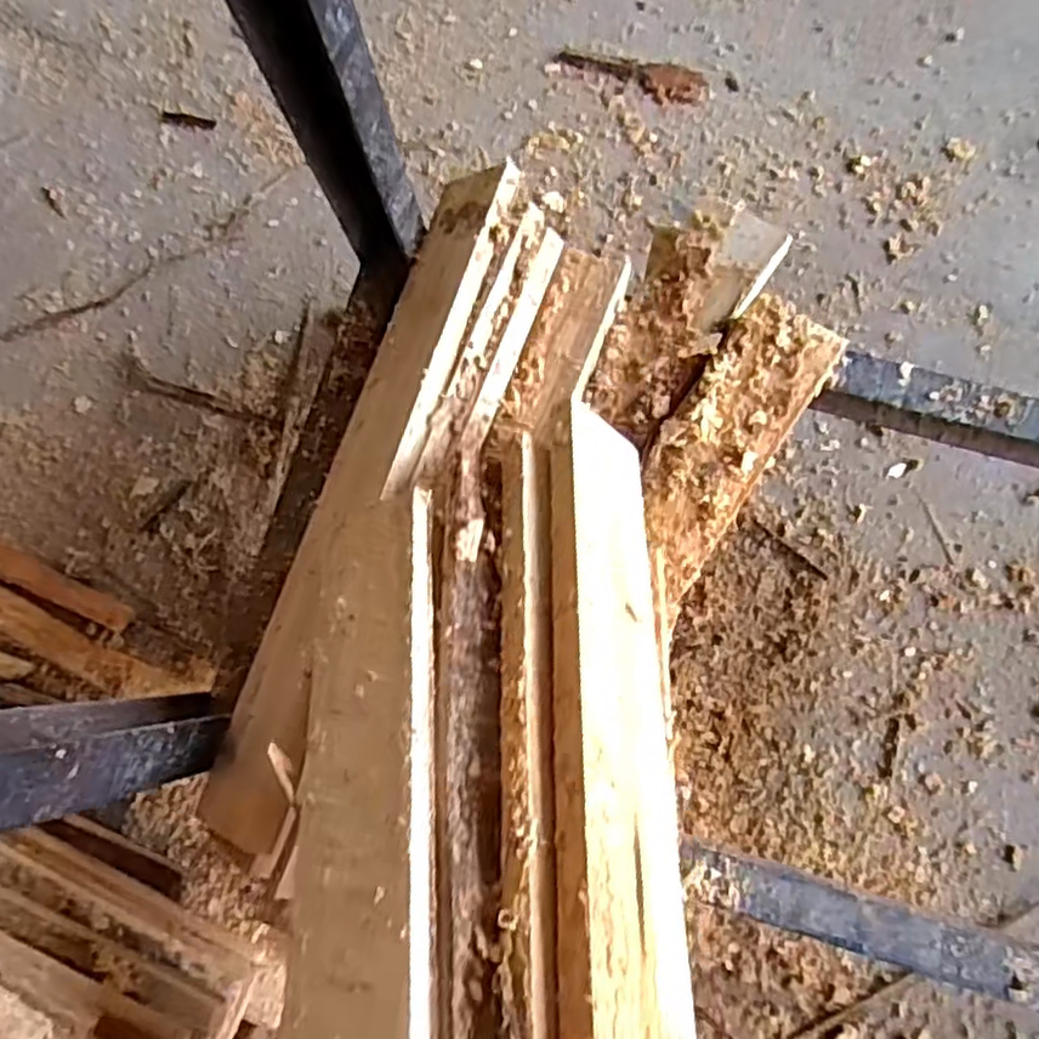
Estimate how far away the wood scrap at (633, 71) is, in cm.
90.3
